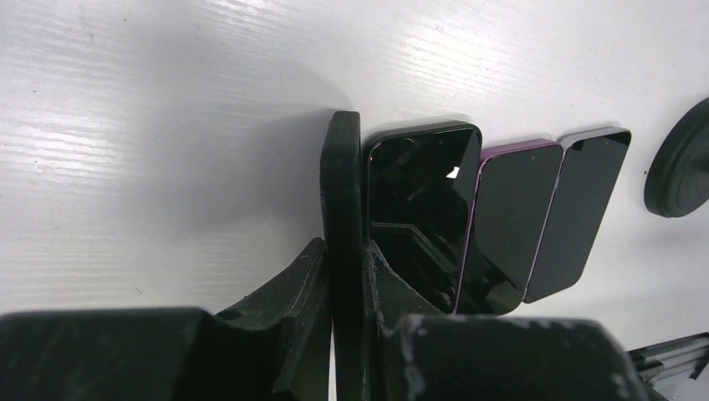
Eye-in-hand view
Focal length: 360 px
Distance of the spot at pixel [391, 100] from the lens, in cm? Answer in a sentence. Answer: In this image, the depth of the spot at pixel [391, 100] is roughly 18 cm.
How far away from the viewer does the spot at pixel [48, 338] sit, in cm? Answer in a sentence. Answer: Seen from the camera, the spot at pixel [48, 338] lies at a depth of 3 cm.
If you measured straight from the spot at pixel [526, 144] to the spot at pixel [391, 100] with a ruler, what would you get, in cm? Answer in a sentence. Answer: In the real scene, the spot at pixel [526, 144] and the spot at pixel [391, 100] are separated by 10 cm, point to point.
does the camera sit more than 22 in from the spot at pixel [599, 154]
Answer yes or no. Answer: no
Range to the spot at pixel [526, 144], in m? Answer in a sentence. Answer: The spot at pixel [526, 144] lies at roughly 0.22 m from the camera.
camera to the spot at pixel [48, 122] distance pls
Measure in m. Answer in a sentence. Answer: The spot at pixel [48, 122] is at a depth of 0.12 m.
